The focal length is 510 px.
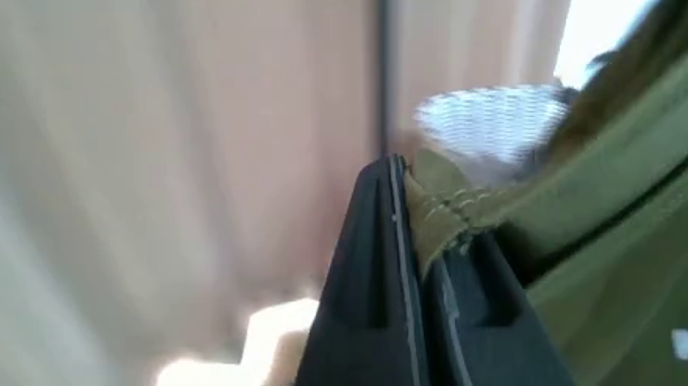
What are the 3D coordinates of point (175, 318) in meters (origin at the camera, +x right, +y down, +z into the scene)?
(-0.264, 0.198, 0.817)

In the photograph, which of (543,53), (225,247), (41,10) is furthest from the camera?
(543,53)

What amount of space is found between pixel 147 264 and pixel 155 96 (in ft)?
0.85

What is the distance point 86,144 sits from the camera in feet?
2.00

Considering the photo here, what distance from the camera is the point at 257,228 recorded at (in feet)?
2.73

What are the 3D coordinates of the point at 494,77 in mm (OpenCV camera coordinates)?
(330, -252, 1093)

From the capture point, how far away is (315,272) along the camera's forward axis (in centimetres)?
97.4

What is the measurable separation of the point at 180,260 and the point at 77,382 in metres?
0.22

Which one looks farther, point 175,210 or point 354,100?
point 354,100

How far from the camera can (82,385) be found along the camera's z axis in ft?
2.45

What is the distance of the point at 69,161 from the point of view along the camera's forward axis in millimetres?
613

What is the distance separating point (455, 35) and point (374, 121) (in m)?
0.24

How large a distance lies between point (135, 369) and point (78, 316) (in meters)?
0.17

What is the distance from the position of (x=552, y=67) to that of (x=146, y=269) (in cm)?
104.5

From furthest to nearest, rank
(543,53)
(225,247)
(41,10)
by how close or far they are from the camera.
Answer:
(543,53), (225,247), (41,10)

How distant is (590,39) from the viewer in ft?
3.93

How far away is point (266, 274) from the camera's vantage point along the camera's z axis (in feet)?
2.94

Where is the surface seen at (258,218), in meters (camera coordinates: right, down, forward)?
(-0.134, 0.040, 0.824)

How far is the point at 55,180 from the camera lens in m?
0.61

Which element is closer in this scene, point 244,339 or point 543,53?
point 244,339

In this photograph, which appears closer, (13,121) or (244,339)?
(13,121)

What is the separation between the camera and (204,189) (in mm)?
733

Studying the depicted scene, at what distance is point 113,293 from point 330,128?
403mm
